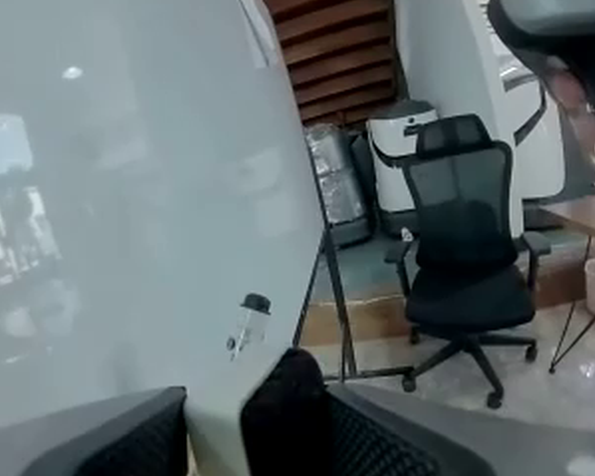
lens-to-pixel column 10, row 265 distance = 9 cm
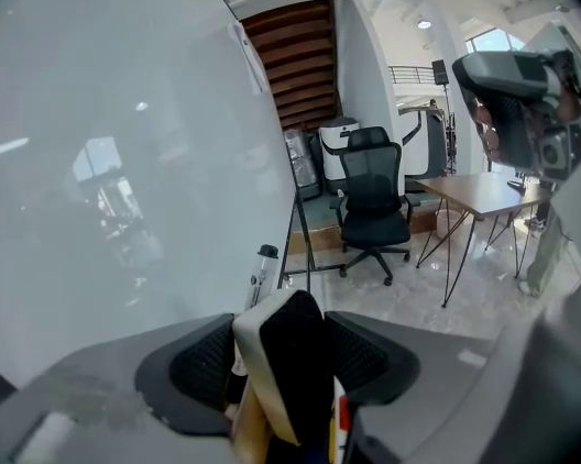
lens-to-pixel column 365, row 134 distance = 122 cm
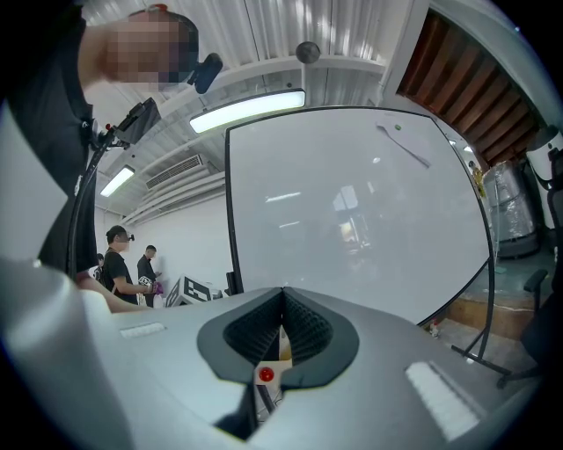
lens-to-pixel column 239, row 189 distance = 40 cm
